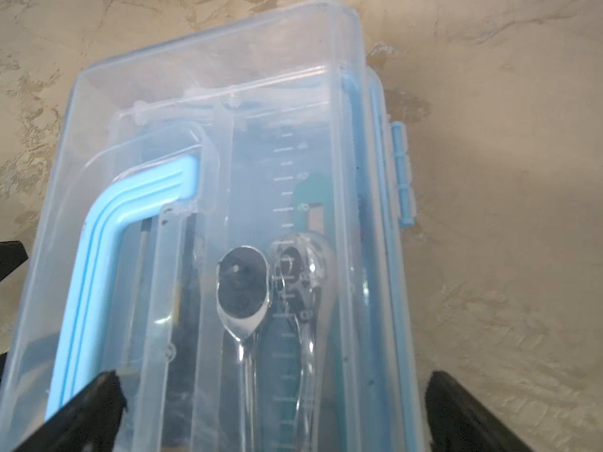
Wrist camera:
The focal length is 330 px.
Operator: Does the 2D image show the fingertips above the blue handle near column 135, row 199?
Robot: No.
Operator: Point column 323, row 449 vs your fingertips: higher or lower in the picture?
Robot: Lower.
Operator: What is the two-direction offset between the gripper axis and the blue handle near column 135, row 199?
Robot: 5.9 centimetres left, 2.3 centimetres up.
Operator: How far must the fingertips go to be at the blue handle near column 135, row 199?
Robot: 9.6 centimetres.
